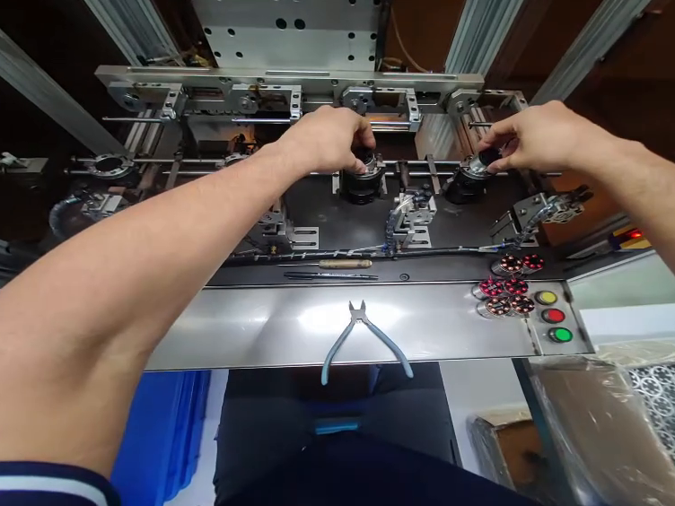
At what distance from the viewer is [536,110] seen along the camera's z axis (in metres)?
0.320

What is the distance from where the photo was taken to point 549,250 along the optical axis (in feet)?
1.509

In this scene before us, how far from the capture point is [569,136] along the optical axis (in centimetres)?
28.7

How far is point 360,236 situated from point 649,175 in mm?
344

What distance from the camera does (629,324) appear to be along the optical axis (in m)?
0.747

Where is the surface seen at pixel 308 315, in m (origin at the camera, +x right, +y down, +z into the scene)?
(-0.070, 0.202, 0.661)

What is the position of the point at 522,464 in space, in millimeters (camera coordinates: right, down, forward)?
(561, 856, 715)

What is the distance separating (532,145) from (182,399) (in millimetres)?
1137

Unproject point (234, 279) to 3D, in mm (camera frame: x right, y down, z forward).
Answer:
(-154, 57, 433)

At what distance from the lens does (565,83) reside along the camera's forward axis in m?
0.541

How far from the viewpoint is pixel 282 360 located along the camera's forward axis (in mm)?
631

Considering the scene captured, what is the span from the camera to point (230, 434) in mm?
531

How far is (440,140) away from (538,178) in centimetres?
66.1

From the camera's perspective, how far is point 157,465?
0.698 metres

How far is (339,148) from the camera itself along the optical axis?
1.047ft
